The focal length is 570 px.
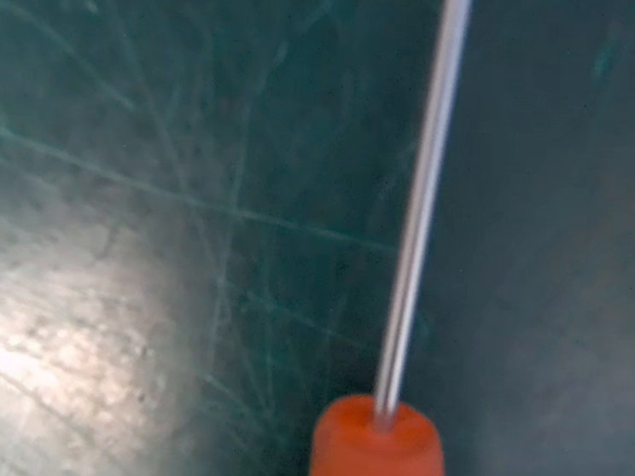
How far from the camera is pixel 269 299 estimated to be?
0.07 meters

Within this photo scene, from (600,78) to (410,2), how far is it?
0.075 feet

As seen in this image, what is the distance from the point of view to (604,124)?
68mm

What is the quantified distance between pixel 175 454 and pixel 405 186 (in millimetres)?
46

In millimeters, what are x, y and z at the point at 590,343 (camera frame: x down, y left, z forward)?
(13, -37, 76)

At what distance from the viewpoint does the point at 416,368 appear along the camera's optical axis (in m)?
0.08

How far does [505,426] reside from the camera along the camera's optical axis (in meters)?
0.08

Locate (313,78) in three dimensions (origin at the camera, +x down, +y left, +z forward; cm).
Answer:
(-1.6, 0.0, 6.6)

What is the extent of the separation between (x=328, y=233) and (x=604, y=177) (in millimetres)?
33

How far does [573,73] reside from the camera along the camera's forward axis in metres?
0.07

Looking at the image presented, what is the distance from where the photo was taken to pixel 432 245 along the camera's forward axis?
2.80 inches

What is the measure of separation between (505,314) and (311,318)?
25 mm

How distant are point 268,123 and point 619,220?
0.144ft

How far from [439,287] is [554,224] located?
0.051ft

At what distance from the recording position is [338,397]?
0.08 meters

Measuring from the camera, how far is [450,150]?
0.224 ft

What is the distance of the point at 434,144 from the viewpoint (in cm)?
6.7

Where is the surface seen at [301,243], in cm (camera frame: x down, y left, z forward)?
(0.1, 0.2, 7.1)
